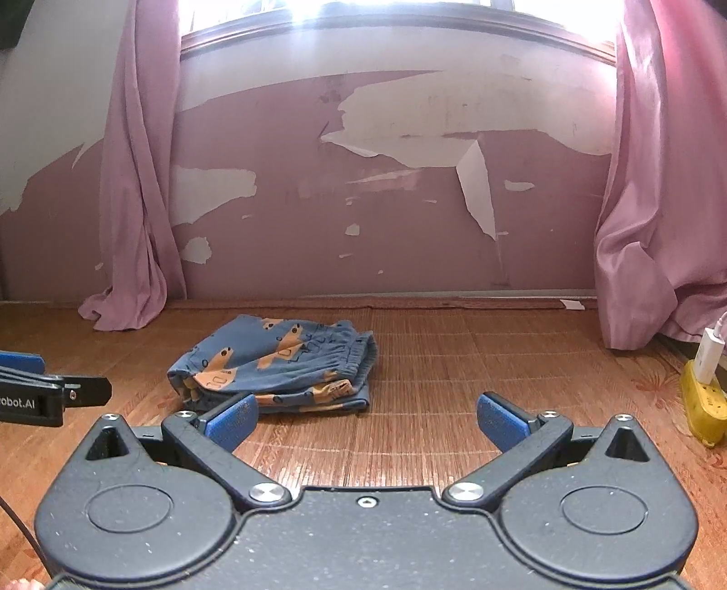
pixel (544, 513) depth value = 0.046 metres
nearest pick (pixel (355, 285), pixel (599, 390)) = pixel (599, 390)
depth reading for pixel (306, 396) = 0.332 metres
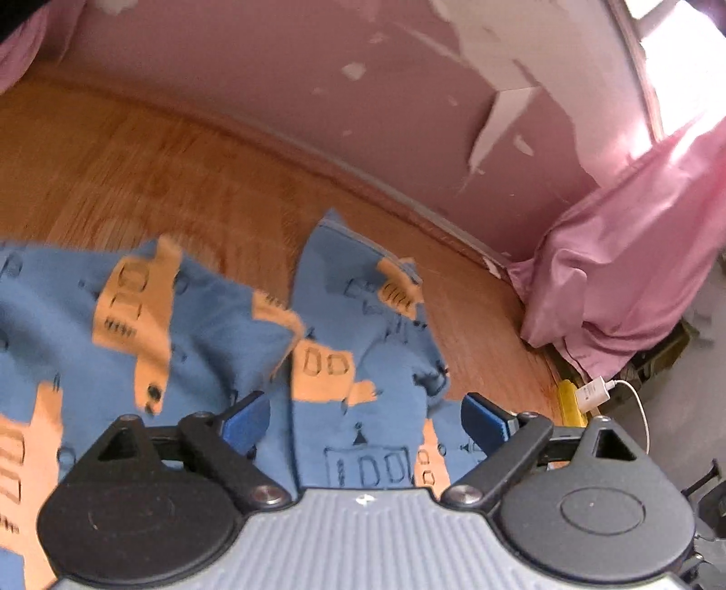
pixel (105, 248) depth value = 0.149 metres
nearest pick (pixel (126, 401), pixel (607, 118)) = pixel (126, 401)
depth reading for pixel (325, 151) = 0.441 metres
